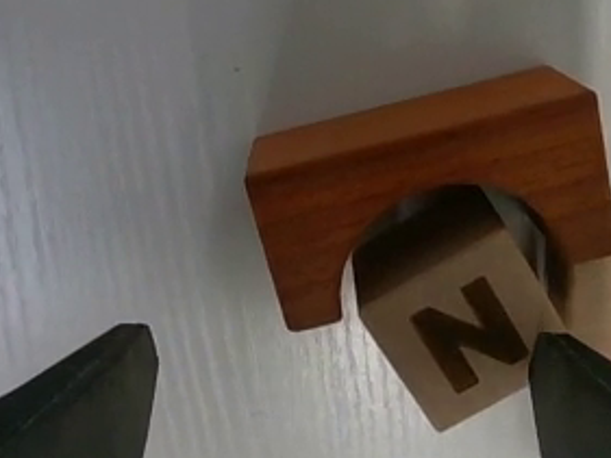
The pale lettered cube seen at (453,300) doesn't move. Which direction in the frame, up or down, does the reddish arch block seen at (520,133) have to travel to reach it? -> down
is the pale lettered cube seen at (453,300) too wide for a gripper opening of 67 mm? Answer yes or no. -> no
